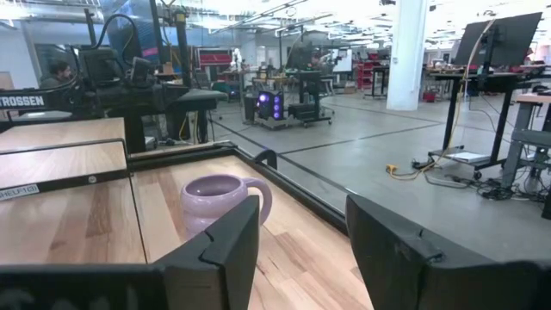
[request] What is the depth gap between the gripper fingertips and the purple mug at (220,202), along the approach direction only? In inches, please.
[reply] 7.8
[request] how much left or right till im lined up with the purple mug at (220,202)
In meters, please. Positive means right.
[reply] -0.078
